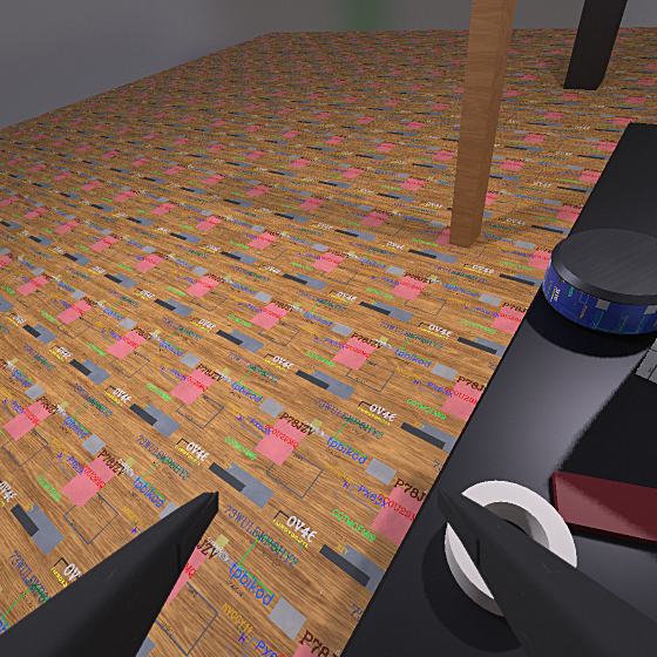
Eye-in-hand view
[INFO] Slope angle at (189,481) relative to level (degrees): 0
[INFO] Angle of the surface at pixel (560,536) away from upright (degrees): 90
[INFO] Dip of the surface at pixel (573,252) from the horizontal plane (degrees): 0
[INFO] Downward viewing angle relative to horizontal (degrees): 44
